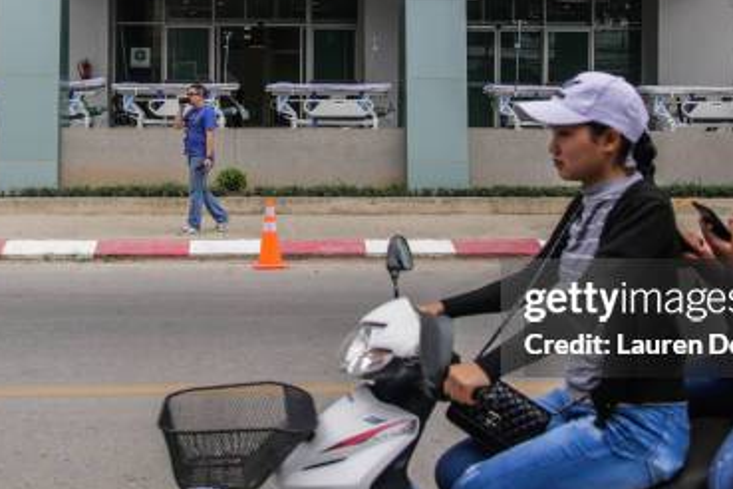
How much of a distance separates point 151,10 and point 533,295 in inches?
991

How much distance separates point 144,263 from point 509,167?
8.85m

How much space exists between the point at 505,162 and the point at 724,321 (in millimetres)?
18440

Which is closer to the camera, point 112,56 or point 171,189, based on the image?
point 171,189

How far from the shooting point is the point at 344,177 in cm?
2172

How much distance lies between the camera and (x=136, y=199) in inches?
756

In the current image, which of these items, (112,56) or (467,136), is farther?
(112,56)

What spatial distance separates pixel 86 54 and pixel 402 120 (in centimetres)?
758

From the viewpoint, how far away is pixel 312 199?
63.9 feet

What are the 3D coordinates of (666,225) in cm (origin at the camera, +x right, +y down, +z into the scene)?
(79, -5, 336)

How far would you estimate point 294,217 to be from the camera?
18.9 meters

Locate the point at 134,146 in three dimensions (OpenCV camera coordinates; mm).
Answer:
(-3844, -1628, 21275)

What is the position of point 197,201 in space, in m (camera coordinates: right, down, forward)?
(-2.14, -0.54, 16.32)

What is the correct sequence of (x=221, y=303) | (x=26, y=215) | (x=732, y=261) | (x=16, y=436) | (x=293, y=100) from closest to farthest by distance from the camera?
(x=732, y=261), (x=16, y=436), (x=221, y=303), (x=26, y=215), (x=293, y=100)

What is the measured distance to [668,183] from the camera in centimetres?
2208

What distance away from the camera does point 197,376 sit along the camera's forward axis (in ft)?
26.9

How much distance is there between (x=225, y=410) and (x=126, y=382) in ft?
15.6

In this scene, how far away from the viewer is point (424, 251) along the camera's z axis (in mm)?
15339

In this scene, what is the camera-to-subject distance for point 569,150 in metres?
3.52

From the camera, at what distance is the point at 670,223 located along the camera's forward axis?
3.37 meters

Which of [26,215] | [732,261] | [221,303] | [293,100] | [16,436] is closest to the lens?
[732,261]

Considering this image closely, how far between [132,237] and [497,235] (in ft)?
15.6

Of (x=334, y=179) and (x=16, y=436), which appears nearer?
(x=16, y=436)
